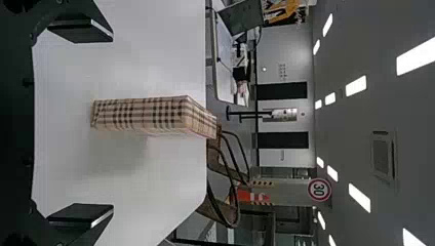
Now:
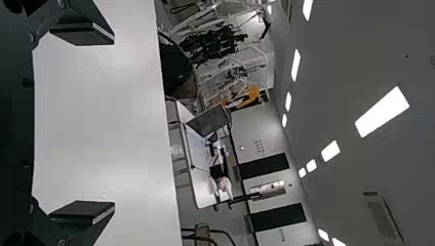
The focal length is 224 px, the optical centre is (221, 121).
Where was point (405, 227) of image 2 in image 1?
[402, 166]
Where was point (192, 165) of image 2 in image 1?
[218, 57]
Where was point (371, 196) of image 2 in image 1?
[382, 135]
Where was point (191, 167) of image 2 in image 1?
[216, 59]
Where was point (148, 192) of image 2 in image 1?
[183, 43]
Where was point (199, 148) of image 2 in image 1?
[226, 44]
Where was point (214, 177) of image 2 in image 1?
[236, 79]
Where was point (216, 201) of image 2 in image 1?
[234, 102]
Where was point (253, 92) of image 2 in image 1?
[291, 6]
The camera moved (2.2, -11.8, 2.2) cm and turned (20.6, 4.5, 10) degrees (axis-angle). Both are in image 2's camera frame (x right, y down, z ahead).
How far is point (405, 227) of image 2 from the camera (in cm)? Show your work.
Match in image 1: (402, 166)
Lens distortion: small
With the camera's turn undone = (402, 166) rotated by (-20.6, -4.5, -10) degrees = (406, 219)
Parallax in y = 219 − 227 = -8 px, too small to triangulate
Depth by eye ≈ 297.9 cm
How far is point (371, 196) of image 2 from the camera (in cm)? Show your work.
Match in image 1: (382, 135)
Lens distortion: small
With the camera's turn undone = (382, 135) rotated by (-20.6, -4.5, -10) degrees = (373, 189)
Parallax in y = 189 − 196 = -7 px, too small to triangulate
Depth by eye ≈ 357.6 cm
